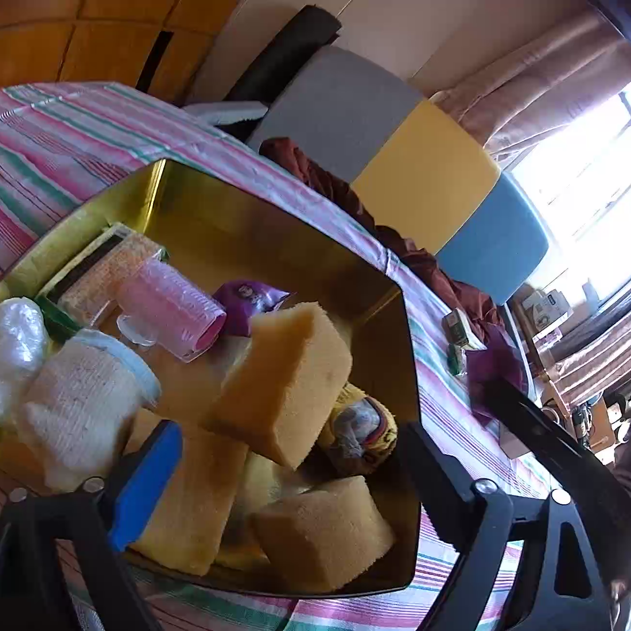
Prompt: An arrow drawn on the photo from the yellow sponge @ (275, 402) to the pink cup points which way horizontally, right or left?
(a) right (b) left
Response: (b)

Prompt: From the camera's view, which side of the yellow sponge should you push, left or right, to slide it toward the pink cup?
(a) left (b) right
Response: (b)

Prompt: If the robot collected items in top-down order as shown in the photo, which of the purple pouch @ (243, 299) or the yellow sponge would be collected earlier?
(a) the yellow sponge (b) the purple pouch
Response: (b)

